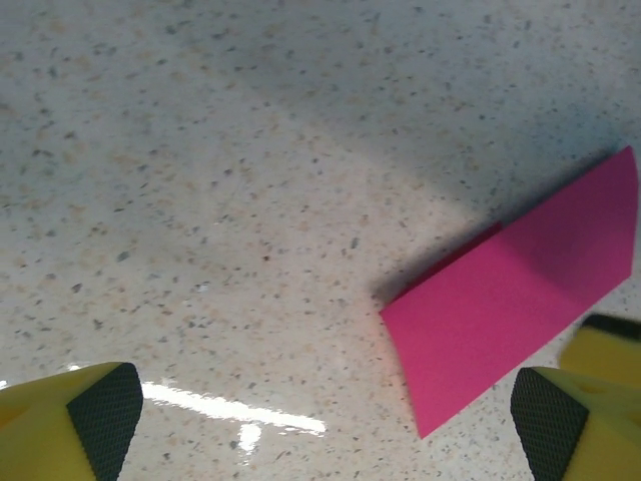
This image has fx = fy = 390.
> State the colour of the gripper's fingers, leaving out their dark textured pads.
The gripper's fingers are yellow.
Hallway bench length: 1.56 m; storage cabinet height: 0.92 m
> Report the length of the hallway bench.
The hallway bench is 1.56 m long.
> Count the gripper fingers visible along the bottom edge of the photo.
Two gripper fingers
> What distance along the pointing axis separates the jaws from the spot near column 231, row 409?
1.9 inches
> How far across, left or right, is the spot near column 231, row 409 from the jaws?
left by 1.6 inches
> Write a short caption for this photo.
Folded pink paper on a speckled surface
